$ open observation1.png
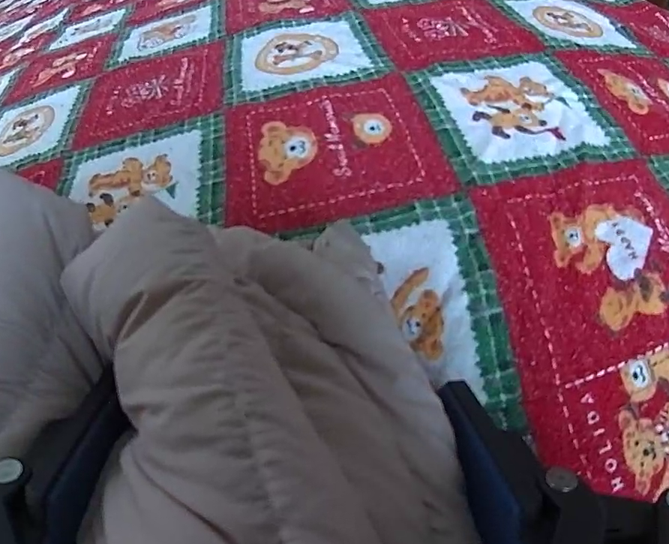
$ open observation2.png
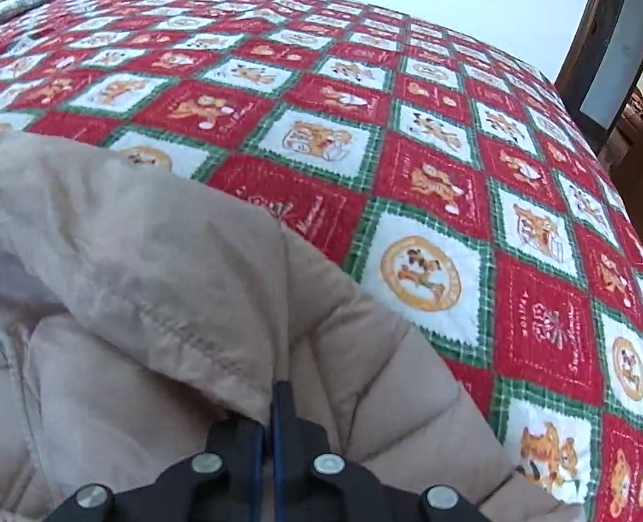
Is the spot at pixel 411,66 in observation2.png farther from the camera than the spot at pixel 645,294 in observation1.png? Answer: yes
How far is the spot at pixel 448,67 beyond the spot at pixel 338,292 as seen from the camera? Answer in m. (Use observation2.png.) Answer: about 0.345 m
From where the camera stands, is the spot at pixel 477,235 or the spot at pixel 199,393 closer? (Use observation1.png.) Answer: the spot at pixel 199,393
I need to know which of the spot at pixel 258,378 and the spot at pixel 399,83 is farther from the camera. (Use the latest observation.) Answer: the spot at pixel 399,83
